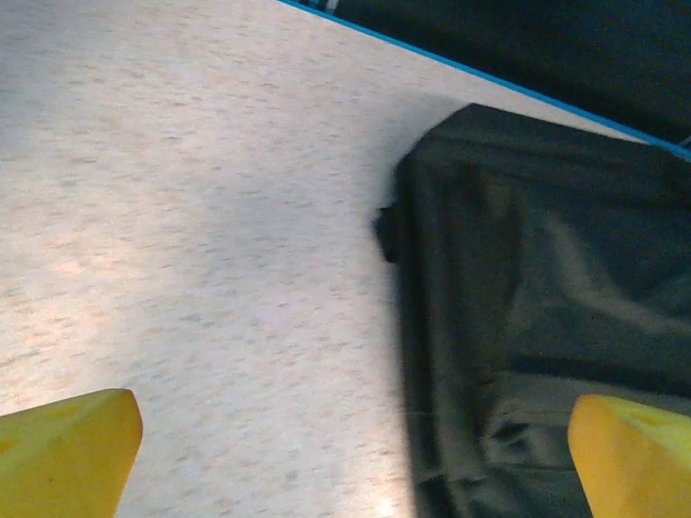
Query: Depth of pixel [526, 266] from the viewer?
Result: 26.9 cm.
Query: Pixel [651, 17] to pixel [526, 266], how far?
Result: 35.4 cm.
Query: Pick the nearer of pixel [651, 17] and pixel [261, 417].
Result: Pixel [261, 417].
